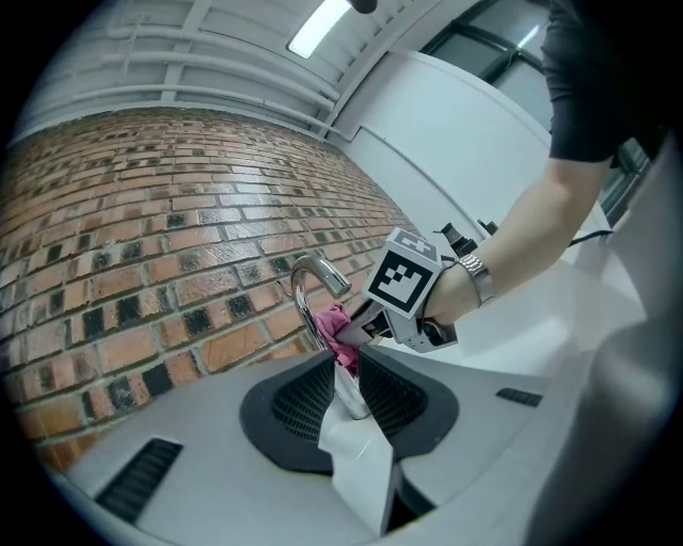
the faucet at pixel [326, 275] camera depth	0.162 metres
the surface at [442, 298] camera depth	0.168 metres
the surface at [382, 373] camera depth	0.077 metres
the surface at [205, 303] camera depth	0.230 metres
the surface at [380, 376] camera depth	0.079 metres
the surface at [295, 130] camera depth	1.145 metres
